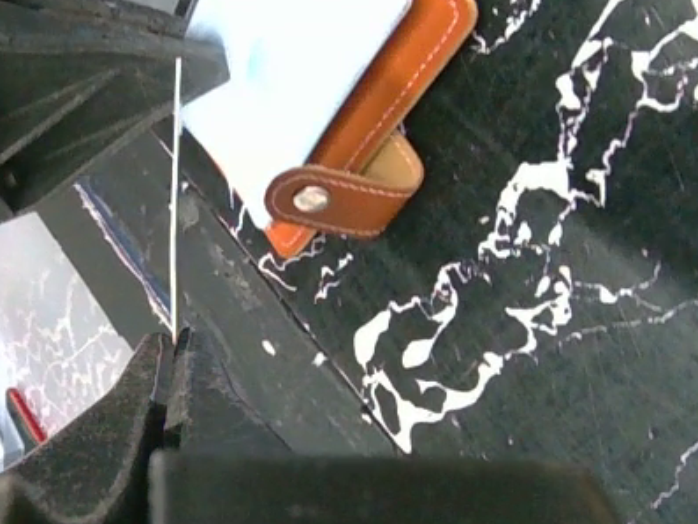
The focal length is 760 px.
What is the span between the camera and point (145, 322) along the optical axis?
1.175 ft

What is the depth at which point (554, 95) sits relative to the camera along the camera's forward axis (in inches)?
7.30

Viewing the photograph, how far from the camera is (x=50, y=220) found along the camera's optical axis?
40.2 centimetres

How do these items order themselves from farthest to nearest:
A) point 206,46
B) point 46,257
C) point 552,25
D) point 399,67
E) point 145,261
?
point 46,257, point 145,261, point 206,46, point 399,67, point 552,25

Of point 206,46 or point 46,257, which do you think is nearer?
point 206,46

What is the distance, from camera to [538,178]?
0.20 m

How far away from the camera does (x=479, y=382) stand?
228 mm

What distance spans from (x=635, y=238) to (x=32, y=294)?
1.265 ft

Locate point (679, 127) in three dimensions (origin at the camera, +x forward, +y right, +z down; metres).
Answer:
(0.170, 0.067, -0.028)

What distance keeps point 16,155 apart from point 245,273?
108mm

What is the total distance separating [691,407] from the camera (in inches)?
7.37

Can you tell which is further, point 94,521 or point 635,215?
point 635,215

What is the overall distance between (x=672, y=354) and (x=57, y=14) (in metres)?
0.17

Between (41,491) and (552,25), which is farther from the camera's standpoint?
(552,25)

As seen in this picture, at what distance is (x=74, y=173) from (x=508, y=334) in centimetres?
13.2

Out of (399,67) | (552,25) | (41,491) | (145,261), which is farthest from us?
(145,261)

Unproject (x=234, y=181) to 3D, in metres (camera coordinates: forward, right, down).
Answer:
(0.253, -0.039, -0.027)

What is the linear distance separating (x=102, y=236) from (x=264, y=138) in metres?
0.16

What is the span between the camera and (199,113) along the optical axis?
0.812 feet

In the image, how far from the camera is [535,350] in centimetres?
21.1

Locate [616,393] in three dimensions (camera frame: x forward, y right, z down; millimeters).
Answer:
(199, 64, 32)

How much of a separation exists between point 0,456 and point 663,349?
1.956 feet

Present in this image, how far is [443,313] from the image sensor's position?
229 millimetres
